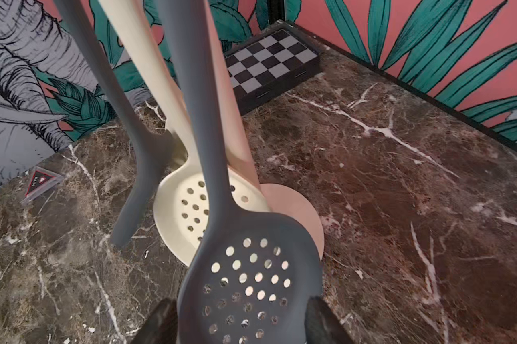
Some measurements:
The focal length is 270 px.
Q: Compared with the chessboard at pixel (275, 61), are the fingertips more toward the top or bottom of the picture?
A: Bottom.
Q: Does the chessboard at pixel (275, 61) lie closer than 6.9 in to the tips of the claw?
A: No.
